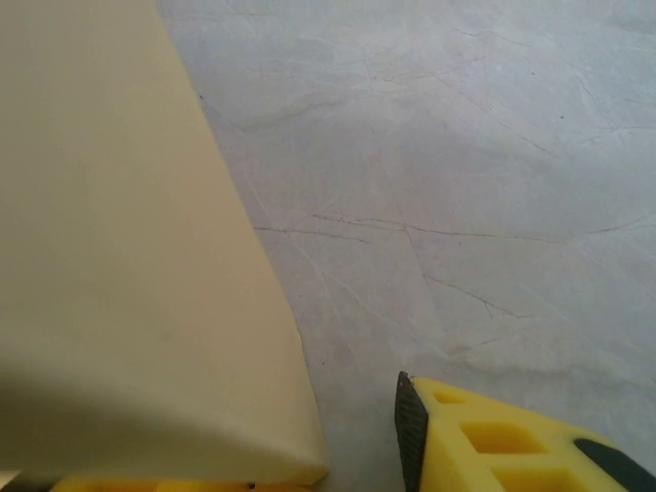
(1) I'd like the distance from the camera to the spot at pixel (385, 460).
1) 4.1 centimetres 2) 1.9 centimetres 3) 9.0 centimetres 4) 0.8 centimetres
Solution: 3
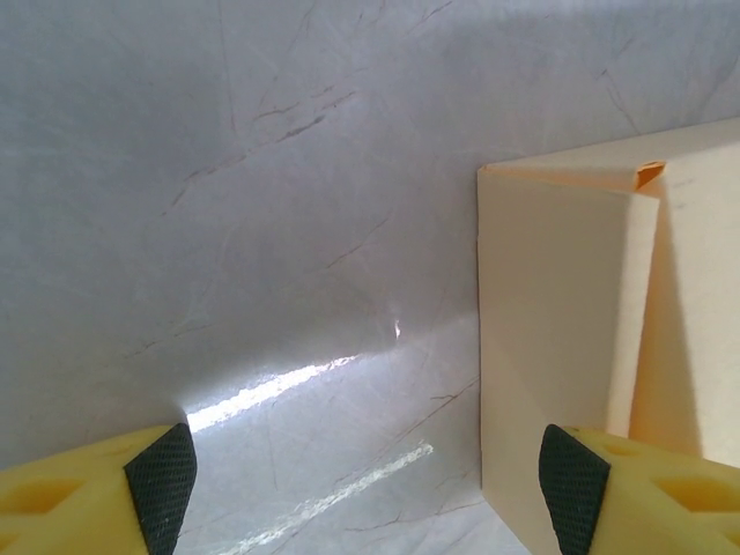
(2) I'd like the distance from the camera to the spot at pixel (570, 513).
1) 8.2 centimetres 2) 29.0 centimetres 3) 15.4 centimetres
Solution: 1
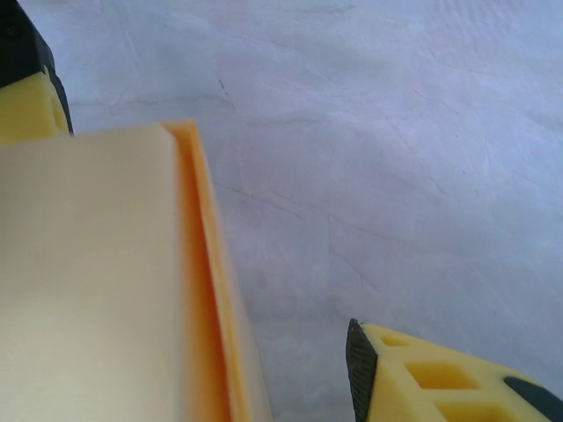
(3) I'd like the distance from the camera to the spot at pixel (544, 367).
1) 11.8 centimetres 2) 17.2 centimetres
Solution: 1
